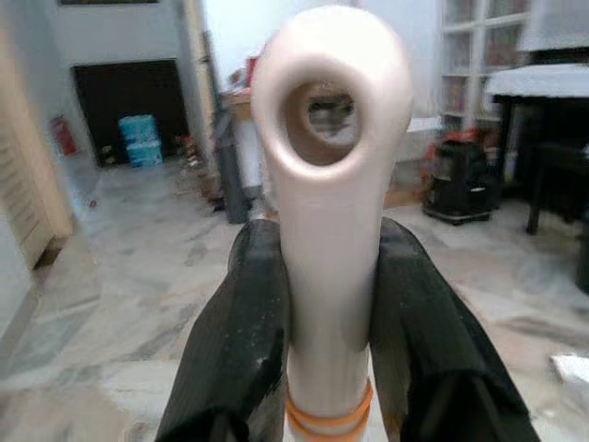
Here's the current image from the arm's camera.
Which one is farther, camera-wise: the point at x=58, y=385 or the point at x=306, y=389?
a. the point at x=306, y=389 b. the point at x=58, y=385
b. the point at x=58, y=385
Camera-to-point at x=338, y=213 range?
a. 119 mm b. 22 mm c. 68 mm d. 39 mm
c. 68 mm
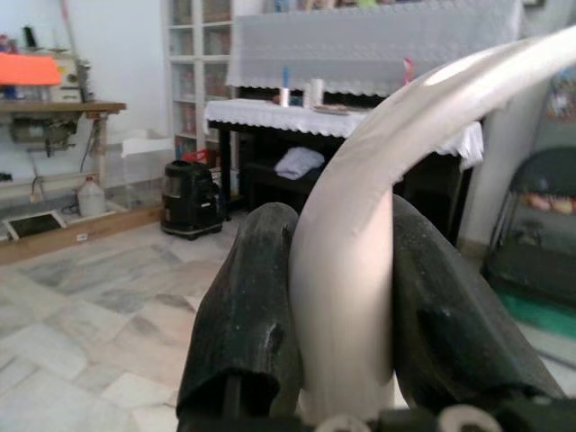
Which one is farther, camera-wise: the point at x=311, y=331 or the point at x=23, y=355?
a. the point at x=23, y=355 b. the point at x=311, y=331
a. the point at x=23, y=355
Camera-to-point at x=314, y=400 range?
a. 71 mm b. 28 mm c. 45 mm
a. 71 mm
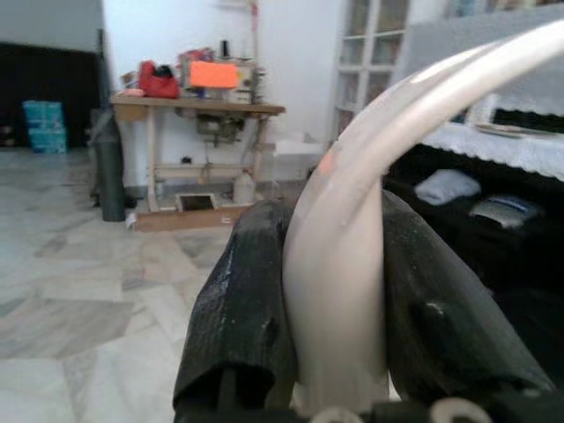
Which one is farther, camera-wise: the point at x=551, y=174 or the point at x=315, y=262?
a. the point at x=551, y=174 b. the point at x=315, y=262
a. the point at x=551, y=174
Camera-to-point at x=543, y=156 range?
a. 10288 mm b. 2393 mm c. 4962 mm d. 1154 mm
d. 1154 mm
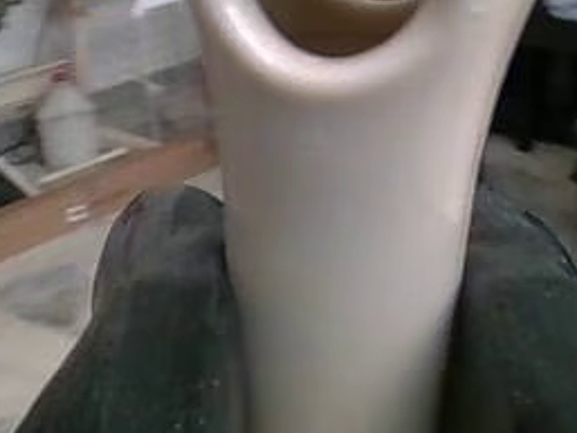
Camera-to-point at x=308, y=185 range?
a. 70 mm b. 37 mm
a. 70 mm
